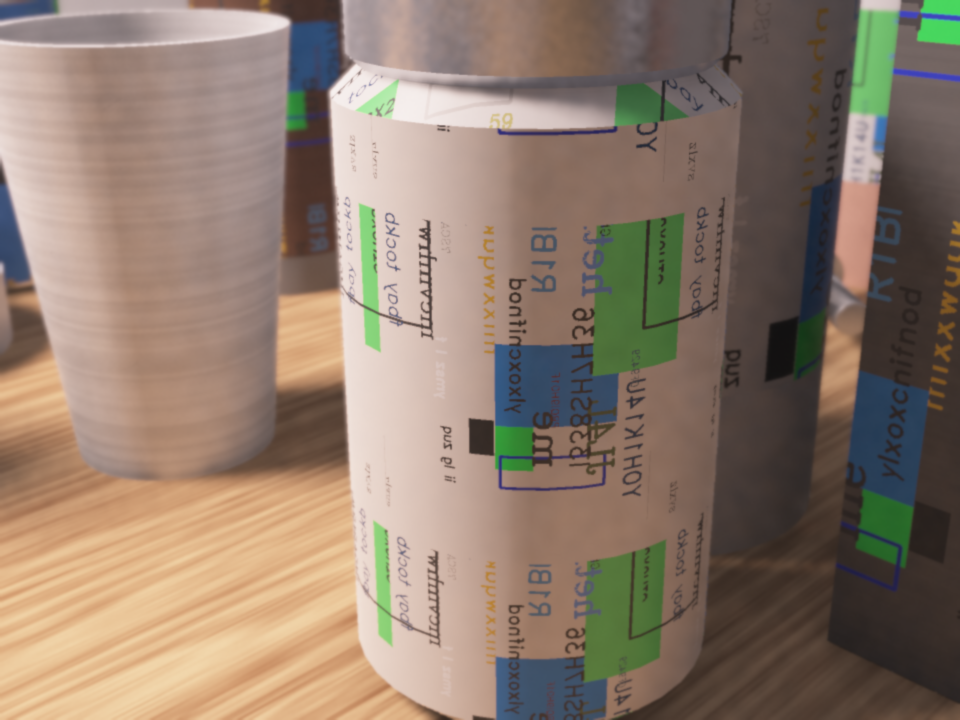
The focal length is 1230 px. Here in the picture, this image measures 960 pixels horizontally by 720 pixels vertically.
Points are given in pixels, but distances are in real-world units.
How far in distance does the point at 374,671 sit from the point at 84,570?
7.9cm

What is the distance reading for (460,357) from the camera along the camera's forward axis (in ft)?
0.637

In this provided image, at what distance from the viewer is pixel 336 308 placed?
44.5 centimetres

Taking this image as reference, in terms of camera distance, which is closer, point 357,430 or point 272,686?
point 357,430

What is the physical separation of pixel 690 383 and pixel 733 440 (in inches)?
2.87

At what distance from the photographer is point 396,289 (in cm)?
19.6

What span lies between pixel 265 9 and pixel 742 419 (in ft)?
0.780

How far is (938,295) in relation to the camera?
0.698 ft

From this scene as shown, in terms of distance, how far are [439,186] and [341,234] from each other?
0.030 metres

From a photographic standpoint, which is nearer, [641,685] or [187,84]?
[641,685]

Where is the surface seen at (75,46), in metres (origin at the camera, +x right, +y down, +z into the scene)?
(-0.089, -0.069, 0.269)

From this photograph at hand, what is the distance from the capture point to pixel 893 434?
0.227m

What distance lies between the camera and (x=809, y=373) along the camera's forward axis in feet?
0.923

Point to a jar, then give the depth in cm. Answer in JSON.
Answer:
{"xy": [534, 343], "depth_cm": 19.1}

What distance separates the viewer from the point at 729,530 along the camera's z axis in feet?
0.926

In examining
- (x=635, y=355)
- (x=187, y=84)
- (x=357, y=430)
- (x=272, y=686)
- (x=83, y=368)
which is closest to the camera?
(x=635, y=355)

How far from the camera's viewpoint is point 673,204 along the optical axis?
0.189 meters

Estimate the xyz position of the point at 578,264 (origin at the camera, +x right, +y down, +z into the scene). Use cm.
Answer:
(1.5, -1.4, 18.6)
